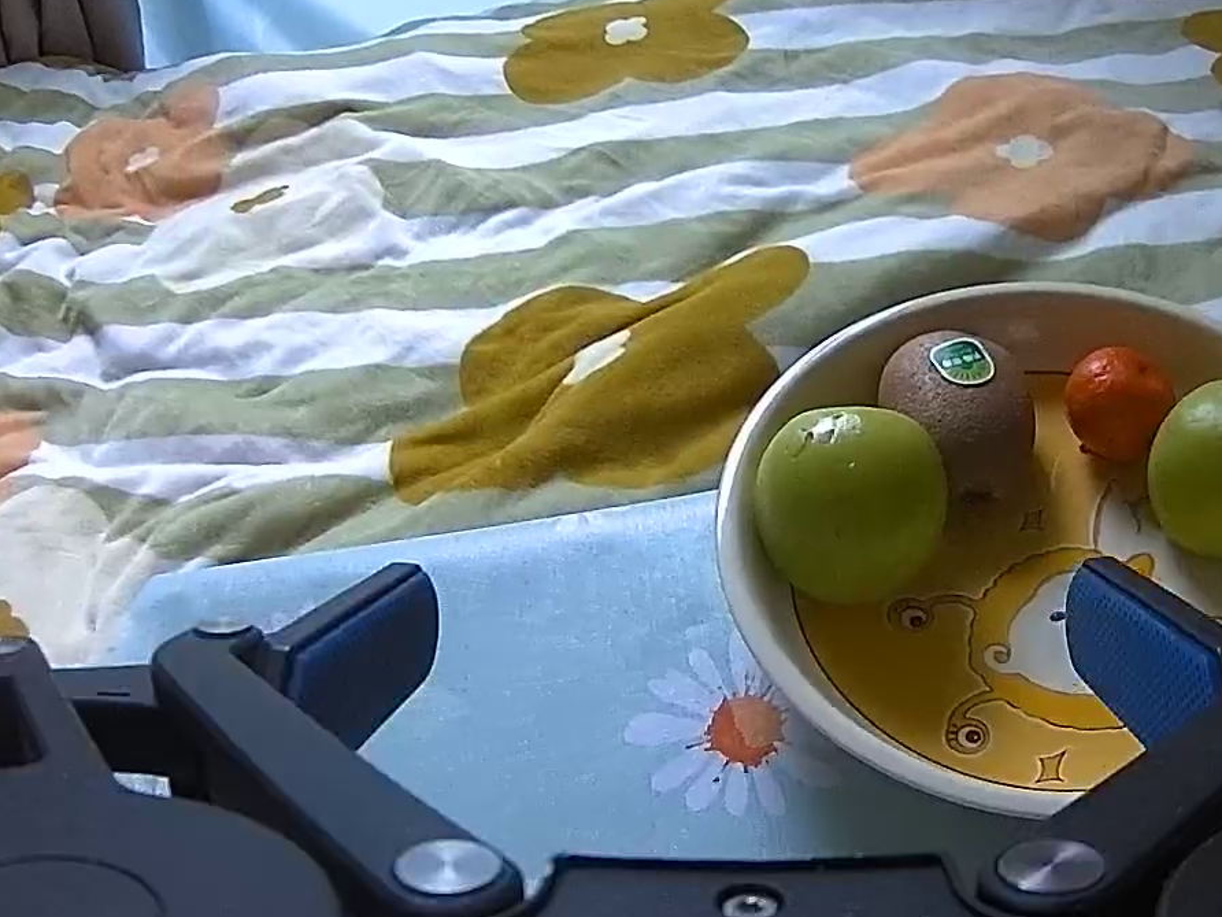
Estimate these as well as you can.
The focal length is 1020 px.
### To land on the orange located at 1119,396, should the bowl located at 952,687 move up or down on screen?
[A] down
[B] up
[B]

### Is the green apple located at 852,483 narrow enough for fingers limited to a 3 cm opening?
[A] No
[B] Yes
[A]

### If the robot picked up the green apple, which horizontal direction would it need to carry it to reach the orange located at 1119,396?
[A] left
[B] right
[B]

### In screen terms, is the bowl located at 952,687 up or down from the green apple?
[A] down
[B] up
[A]

